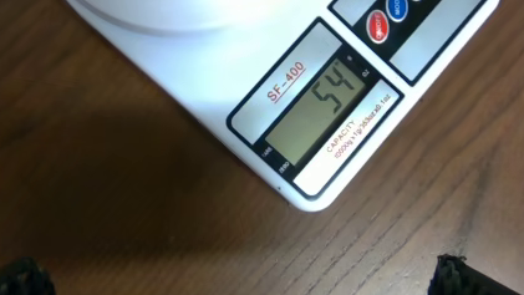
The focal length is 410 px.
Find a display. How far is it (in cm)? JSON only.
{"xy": [316, 111], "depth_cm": 18.6}
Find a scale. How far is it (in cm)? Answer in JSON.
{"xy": [296, 41], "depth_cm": 18.7}
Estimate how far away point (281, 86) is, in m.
0.18
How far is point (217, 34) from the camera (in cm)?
18.6
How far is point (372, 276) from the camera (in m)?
0.19
